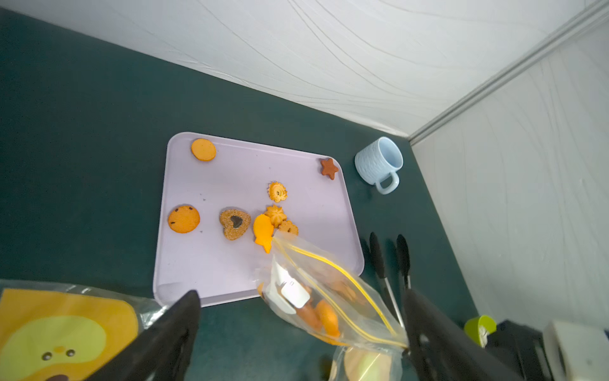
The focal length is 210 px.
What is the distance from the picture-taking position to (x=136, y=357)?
6.2cm

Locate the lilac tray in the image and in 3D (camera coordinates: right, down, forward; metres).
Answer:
(214, 264), at (-0.131, 0.115, 0.325)

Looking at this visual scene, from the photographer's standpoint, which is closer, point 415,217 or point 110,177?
point 110,177

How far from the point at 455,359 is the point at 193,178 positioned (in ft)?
1.239

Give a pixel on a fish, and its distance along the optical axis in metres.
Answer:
[262, 232], 0.370 metres

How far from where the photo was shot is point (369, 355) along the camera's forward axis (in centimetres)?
36.1

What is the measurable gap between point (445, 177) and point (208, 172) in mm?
767

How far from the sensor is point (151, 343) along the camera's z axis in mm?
68

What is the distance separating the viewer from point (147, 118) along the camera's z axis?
366mm

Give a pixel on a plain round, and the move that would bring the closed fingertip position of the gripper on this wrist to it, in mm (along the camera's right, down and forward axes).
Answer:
(203, 150), offset (-175, -107, 288)

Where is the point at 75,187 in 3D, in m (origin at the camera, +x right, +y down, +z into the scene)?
(-0.299, 0.005, 0.282)

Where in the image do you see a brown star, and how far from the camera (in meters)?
[329, 169], 0.514 meters

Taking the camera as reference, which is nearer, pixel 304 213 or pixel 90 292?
pixel 90 292

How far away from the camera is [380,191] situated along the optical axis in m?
0.572

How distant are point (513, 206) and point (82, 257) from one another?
3.008 feet

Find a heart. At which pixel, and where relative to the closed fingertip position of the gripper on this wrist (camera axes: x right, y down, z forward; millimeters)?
(235, 223), offset (-110, 11, 263)

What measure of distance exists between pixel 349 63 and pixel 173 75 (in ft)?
1.274

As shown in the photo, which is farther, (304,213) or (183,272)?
(304,213)

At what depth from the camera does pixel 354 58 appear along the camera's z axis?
0.506m

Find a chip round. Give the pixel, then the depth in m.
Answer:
[183, 219], 0.323 m

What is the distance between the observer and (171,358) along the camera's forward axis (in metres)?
0.079

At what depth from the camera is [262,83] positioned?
1.722 feet

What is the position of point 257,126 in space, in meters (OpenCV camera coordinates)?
(-0.098, -0.120, 0.478)
